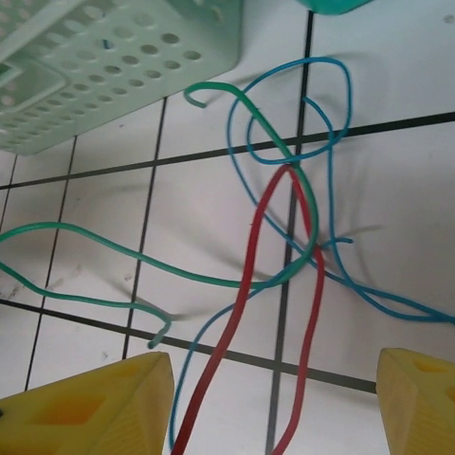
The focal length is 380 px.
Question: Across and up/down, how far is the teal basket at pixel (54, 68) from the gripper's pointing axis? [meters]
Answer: left 0.114, up 0.062

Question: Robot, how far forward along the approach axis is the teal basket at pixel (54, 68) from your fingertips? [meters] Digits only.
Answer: 0.144

